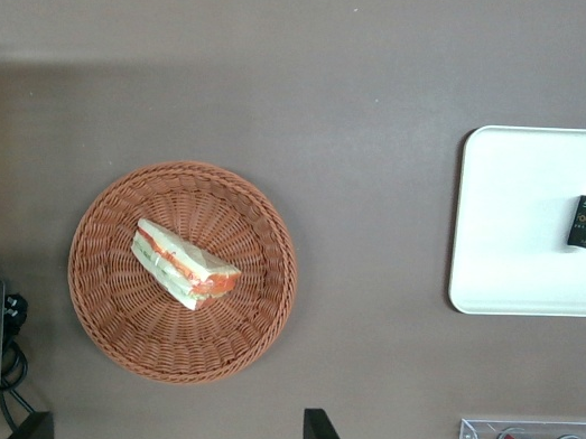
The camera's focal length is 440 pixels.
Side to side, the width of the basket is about 29 cm.
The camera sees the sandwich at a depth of 51 cm.
